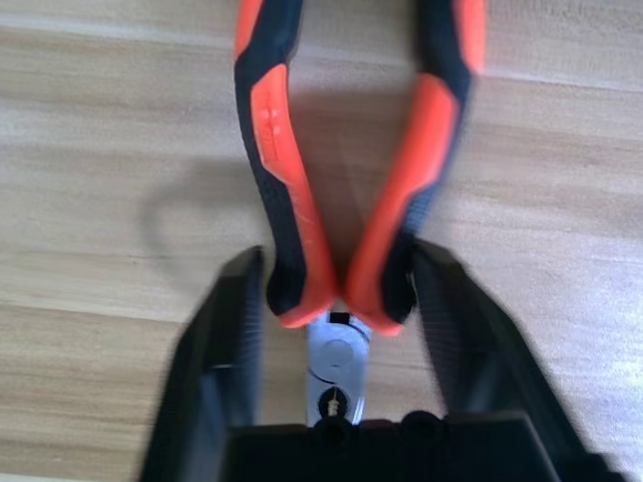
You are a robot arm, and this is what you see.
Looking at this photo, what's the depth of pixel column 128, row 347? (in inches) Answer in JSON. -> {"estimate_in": 5.6}
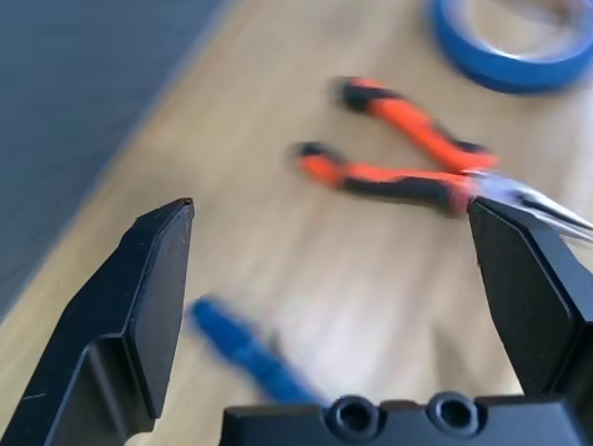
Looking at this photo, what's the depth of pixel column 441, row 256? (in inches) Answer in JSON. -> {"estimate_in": 10.0}
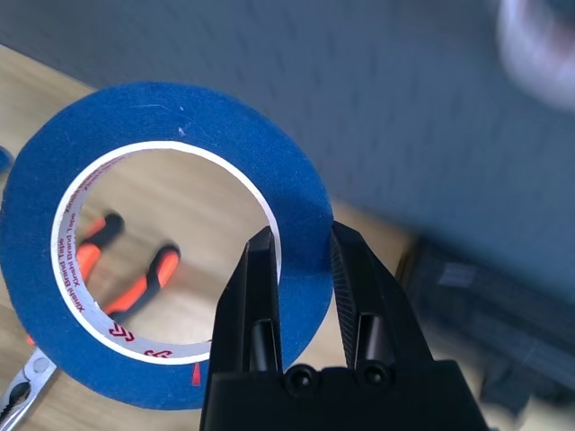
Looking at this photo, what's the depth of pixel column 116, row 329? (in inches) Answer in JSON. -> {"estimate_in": 5.3}
